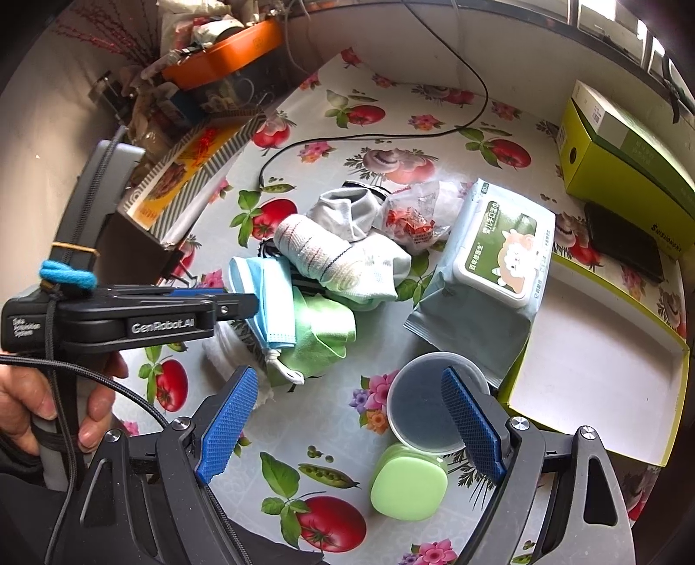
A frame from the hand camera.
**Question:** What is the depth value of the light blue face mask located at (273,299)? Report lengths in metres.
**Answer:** 0.210 m

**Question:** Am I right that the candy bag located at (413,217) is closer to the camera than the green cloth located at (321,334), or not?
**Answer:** no

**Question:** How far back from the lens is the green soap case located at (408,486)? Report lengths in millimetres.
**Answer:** 137 mm

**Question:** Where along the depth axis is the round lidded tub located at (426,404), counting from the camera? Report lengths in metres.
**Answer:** 0.160 m

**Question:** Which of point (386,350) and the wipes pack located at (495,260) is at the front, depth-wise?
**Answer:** the wipes pack located at (495,260)

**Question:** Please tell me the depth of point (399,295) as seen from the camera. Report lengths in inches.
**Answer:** 9.9 in

